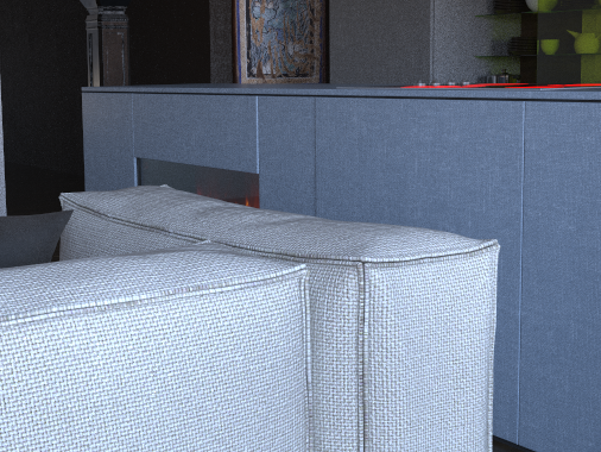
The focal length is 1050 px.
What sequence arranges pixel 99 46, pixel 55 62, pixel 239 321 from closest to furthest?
1. pixel 239 321
2. pixel 99 46
3. pixel 55 62

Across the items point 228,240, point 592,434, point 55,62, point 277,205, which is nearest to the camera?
point 228,240

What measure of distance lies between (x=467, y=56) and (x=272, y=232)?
4.74 metres

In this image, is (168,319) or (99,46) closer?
(168,319)

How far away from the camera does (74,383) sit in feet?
3.87

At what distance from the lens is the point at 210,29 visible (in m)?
7.16

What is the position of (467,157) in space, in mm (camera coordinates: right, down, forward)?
(400, -165, 2583)

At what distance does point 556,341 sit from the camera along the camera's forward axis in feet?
7.92

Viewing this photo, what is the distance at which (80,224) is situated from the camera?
2089 mm

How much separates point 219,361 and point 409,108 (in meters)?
1.56

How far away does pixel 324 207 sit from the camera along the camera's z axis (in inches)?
121

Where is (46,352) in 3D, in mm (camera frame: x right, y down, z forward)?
(-285, 142, 1167)

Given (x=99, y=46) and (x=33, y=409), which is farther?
(x=99, y=46)

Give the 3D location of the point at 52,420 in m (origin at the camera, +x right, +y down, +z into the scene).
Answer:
(-0.28, 0.22, 1.16)

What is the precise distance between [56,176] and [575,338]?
729cm

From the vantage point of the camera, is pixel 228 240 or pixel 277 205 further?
pixel 277 205

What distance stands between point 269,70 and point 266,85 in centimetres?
349

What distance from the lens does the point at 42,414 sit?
1155 millimetres

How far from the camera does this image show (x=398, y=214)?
281 cm

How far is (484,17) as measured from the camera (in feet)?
20.4

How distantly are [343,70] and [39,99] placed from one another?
4187 mm

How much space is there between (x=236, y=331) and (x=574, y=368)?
1.28m

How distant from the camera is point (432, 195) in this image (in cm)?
270
